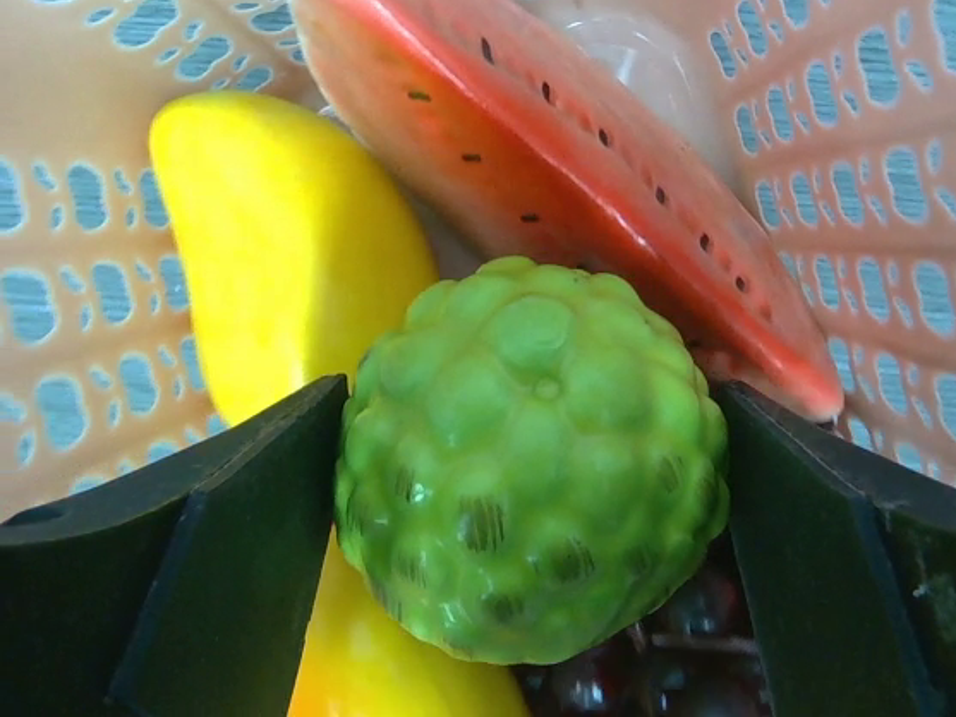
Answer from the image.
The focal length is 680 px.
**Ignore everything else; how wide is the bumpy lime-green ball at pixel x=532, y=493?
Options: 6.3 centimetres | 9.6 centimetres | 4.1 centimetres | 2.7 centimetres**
6.3 centimetres

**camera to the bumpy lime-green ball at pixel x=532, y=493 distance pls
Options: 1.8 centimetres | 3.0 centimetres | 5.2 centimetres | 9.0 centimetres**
9.0 centimetres

